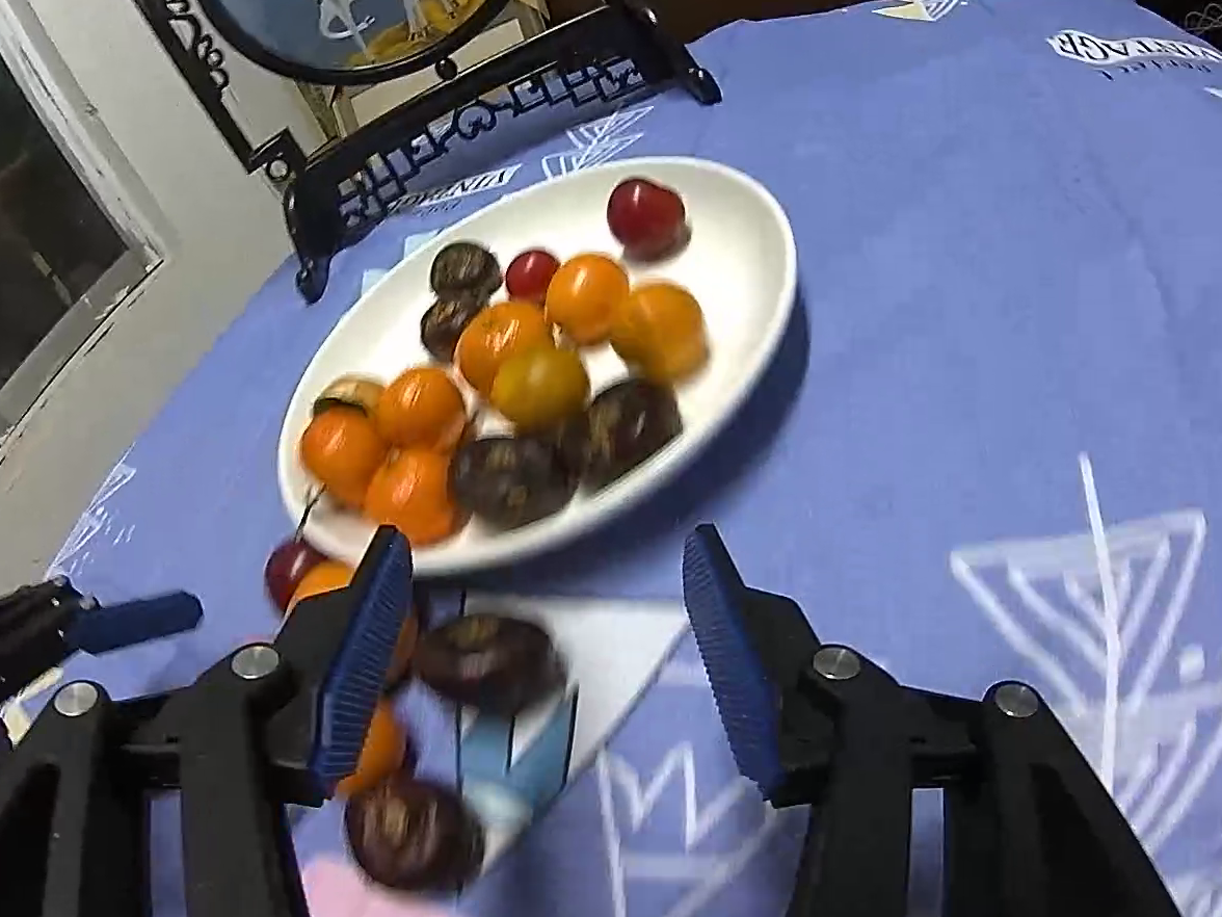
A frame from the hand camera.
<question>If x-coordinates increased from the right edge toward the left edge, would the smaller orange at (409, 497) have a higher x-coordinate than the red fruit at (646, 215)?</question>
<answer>yes</answer>
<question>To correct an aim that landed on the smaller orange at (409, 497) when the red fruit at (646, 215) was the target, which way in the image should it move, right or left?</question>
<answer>right</answer>
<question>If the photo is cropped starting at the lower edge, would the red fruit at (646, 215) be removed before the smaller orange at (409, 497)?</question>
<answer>no</answer>
